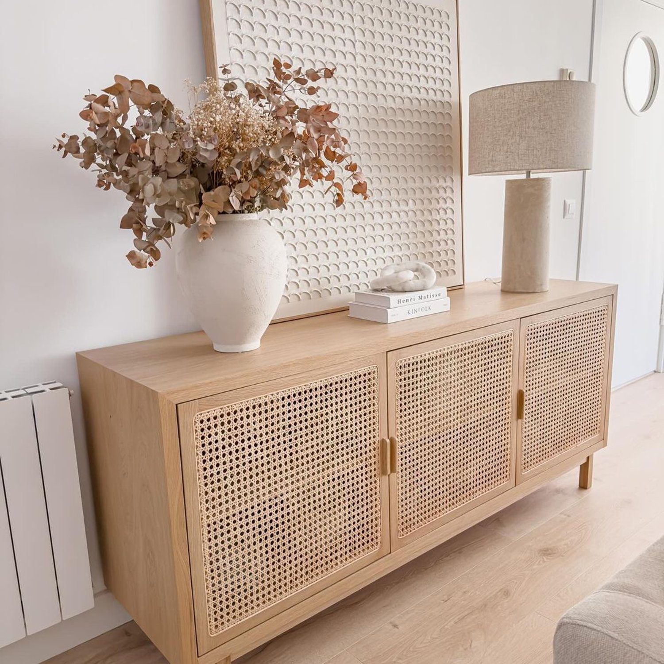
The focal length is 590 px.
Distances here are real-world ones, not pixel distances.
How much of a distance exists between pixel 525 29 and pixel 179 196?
2.00 metres

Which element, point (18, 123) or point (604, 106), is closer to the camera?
point (18, 123)

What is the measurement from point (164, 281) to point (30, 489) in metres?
0.60

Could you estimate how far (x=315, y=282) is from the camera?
1823 mm

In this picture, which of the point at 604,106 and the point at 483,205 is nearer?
the point at 483,205

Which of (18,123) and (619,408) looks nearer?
(18,123)

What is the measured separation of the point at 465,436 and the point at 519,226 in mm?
834

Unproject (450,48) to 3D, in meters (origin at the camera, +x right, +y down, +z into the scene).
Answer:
(0.43, -1.02, 2.13)

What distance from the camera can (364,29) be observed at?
187cm

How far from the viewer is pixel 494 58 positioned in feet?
7.83

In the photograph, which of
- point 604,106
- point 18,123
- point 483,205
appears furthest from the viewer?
point 604,106

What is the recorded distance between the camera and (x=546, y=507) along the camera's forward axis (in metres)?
2.21

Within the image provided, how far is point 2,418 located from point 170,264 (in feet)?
1.85

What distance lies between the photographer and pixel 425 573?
183cm

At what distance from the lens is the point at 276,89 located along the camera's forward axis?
130cm

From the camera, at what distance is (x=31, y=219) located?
4.53ft

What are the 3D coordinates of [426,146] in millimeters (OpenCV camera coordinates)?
(333, -653, 2098)

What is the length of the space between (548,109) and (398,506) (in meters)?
1.37

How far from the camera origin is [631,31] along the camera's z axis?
123 inches

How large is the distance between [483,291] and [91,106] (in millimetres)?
1479

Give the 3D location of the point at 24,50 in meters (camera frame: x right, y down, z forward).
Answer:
(-0.68, -0.63, 1.32)

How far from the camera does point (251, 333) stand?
4.53 ft

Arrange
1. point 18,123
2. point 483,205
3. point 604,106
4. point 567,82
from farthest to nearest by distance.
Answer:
point 604,106 → point 483,205 → point 567,82 → point 18,123
